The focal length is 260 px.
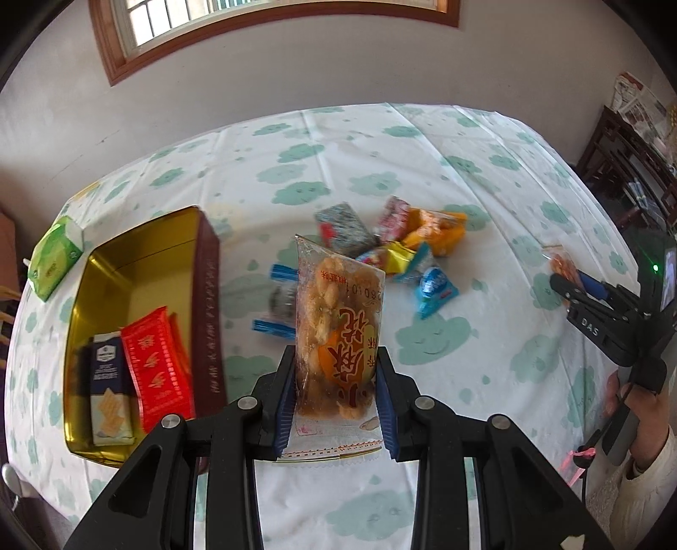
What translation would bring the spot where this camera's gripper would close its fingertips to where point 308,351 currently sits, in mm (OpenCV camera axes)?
(-11, -10, -32)

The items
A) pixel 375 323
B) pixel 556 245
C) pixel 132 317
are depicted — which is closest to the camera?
pixel 375 323

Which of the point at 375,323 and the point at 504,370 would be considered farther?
the point at 504,370

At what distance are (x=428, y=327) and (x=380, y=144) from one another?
0.939 feet

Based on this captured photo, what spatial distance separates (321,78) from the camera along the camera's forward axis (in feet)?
2.727

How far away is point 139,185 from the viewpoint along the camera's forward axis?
349 millimetres

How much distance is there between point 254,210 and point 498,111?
1.494m

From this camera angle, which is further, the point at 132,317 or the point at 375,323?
the point at 132,317

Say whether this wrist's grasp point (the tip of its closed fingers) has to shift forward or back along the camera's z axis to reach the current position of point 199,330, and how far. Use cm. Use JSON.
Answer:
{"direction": "forward", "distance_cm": 3.8}

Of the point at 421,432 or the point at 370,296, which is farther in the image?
the point at 370,296

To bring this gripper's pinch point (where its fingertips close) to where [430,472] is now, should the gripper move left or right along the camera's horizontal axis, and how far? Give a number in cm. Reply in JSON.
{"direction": "right", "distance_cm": 2.3}

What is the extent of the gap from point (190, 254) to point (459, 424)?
0.289 metres

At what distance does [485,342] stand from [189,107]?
1.282 metres

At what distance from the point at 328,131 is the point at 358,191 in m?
0.173

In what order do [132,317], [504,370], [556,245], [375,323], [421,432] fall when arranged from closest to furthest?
[421,432] → [375,323] → [504,370] → [132,317] → [556,245]

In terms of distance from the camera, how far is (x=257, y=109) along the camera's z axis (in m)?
0.900

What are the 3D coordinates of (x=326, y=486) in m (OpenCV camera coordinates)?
(-0.007, 0.142, 0.148)

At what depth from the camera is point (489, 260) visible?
0.238 m

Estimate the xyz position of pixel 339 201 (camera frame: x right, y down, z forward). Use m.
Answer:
(0.003, -0.097, 0.283)

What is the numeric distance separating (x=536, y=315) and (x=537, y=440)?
12.2 cm

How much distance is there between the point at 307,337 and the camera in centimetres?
9.9

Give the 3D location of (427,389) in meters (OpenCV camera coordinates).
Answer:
(0.069, 0.078, 0.181)

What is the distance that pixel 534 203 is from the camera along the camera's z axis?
28.5cm

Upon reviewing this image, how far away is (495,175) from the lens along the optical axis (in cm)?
31.4

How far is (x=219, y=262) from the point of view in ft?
0.810

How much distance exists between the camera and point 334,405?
9.6cm

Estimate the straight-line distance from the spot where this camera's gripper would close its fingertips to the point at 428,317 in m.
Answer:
0.112
